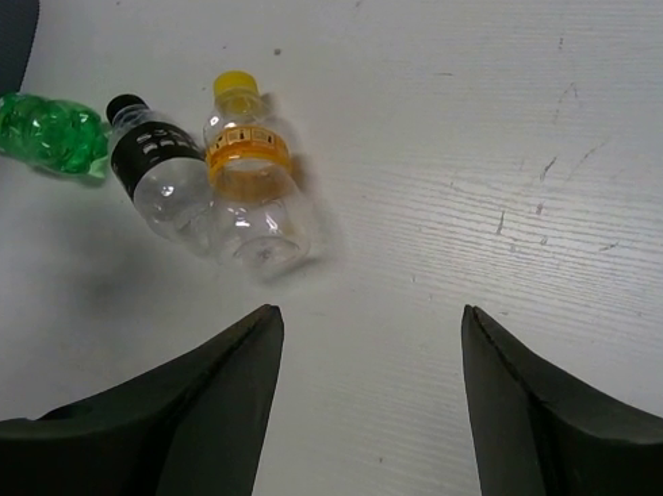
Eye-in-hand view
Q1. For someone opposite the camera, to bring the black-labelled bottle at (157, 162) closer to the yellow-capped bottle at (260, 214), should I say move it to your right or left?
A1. left

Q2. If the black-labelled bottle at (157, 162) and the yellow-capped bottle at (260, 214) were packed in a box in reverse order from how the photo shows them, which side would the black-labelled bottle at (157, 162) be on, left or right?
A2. right

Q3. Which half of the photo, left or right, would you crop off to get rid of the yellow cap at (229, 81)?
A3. left

